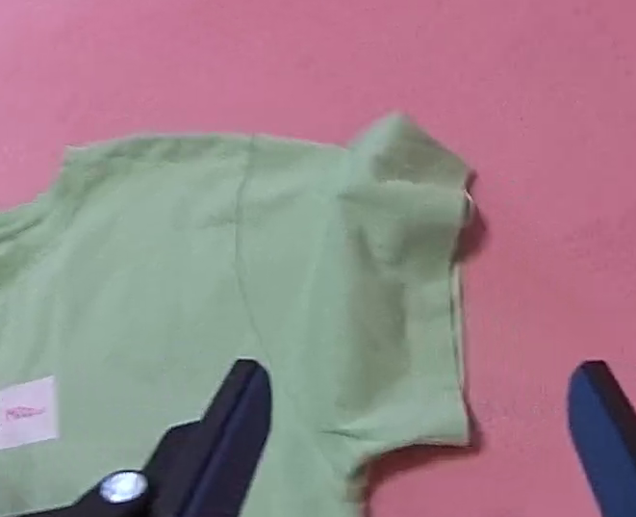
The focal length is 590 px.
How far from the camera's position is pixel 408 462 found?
231 mm

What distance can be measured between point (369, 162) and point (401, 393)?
10.7 cm

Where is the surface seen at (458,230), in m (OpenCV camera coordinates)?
(0.064, -0.012, 0.262)

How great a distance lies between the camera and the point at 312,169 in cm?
31.3

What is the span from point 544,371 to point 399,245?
3.35 inches

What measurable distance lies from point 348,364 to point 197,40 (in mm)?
270

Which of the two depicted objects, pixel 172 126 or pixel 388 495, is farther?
pixel 172 126

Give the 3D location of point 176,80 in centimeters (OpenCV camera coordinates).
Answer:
(-10.0, -12.0, 38.6)

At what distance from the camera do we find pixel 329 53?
35.7 cm

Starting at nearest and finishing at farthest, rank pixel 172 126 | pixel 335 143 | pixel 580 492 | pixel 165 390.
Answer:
pixel 580 492
pixel 165 390
pixel 335 143
pixel 172 126

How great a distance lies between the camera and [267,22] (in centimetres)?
38.8

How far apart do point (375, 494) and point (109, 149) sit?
0.869ft

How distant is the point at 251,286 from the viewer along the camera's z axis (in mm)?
290

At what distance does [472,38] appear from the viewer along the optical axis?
0.33m

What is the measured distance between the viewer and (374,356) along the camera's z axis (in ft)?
0.82

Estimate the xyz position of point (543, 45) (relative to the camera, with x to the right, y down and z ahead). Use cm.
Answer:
(13.0, -12.5, 31.1)

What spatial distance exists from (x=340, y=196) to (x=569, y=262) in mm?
110

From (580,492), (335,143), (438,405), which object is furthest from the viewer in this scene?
(335,143)

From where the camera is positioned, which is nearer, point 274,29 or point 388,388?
point 388,388

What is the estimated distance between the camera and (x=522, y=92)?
0.985ft

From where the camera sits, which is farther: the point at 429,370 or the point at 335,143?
the point at 335,143

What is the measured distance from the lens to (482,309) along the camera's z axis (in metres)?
0.25

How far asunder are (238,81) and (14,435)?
256 millimetres
